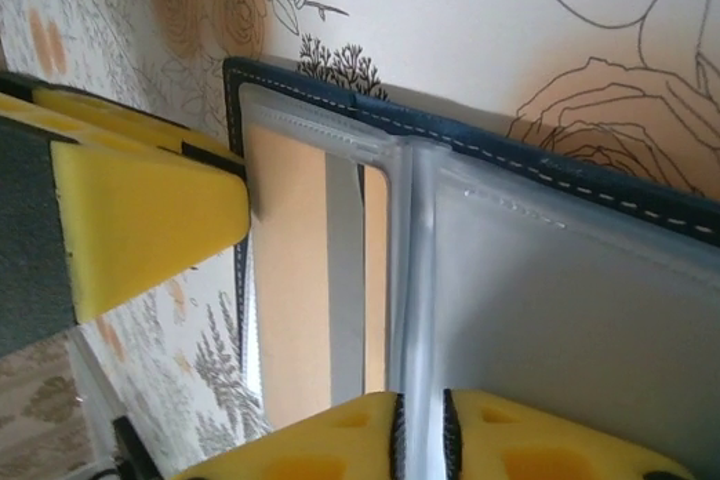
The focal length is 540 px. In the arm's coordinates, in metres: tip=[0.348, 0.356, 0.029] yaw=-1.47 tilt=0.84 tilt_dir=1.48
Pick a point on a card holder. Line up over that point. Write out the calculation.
Card holder: at (664, 319)
Spot straight below the gripper: (452, 397)
Offset right in the image ~ 0.034 m
Offset up in the image ~ 0.028 m
Image right, in the arm's axes = (cos(yaw), sin(yaw)) = (cos(-1.47), sin(-1.47)) = (0.101, -0.995)
Image up, in the arm's axes = (-sin(yaw), cos(yaw)) = (0.995, 0.101)
Move = offset right * image right + offset up * image up = 0.034 * (0.101, -0.995) + 0.028 * (0.995, 0.101) = (0.031, -0.031) m
New position = tip + move = (0.348, 0.356) + (0.031, -0.031) = (0.379, 0.325) m
Distance to move = sqrt(0.031**2 + (-0.031)**2) = 0.044 m
Already lined up (within 0.02 m)? 0.044 >= 0.02, so no
